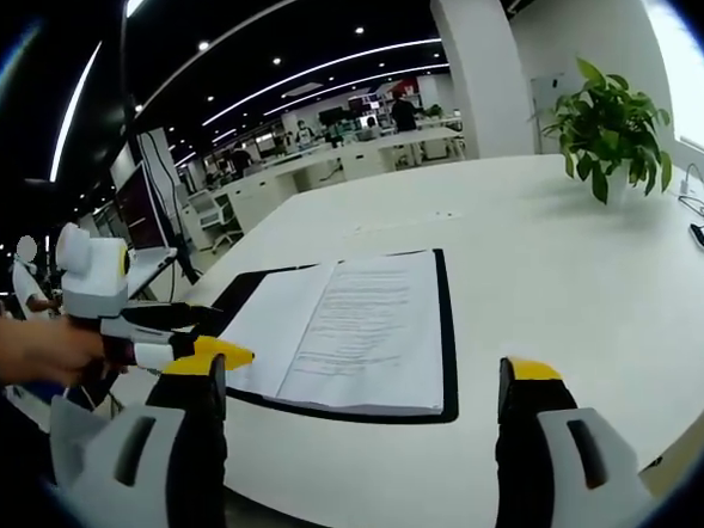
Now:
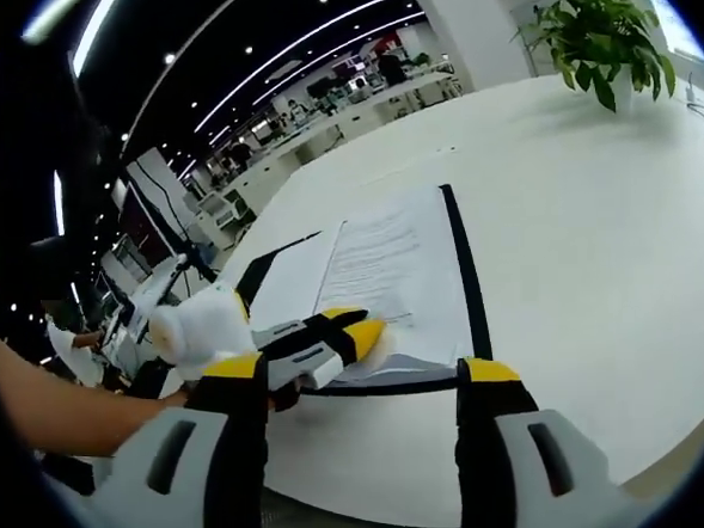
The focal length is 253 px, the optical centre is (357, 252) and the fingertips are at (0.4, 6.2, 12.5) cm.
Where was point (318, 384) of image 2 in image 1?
[294, 402]
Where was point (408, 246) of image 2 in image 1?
[396, 300]
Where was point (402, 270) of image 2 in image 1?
[388, 320]
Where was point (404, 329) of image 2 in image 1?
[384, 371]
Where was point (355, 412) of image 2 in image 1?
[328, 432]
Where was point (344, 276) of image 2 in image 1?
[334, 313]
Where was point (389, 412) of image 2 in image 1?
[360, 436]
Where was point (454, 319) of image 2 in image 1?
[429, 373]
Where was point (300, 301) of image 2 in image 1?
[288, 326]
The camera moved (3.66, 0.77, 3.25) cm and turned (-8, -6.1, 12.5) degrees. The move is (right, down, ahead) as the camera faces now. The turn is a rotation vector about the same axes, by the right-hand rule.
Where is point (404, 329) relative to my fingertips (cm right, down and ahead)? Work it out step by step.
Same point in image 1: (384, 371)
Lens distortion: too large to triangulate
Estimated depth ≈ 22.6 cm
Right of the camera ≈ 4.4 cm
Down from the camera ≈ 7.1 cm
Offset = (right, down, depth) - fingertips = (4.4, 7.1, 22.6) - (0.4, 6.2, 12.5) = (4.0, 0.9, 10.1) cm
Would closing now pinch that exact spot? no
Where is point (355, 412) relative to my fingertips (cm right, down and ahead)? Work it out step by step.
Same point in image 1: (328, 432)
Lens distortion: too large to triangulate
Estimated depth ≈ 19.6 cm
Right of the camera ≈ -0.2 cm
Down from the camera ≈ 14.5 cm
Offset = (right, down, depth) - fingertips = (-0.2, 14.5, 19.6) - (0.4, 6.2, 12.5) = (-0.6, 8.3, 7.1) cm
Would closing now pinch that exact spot? no
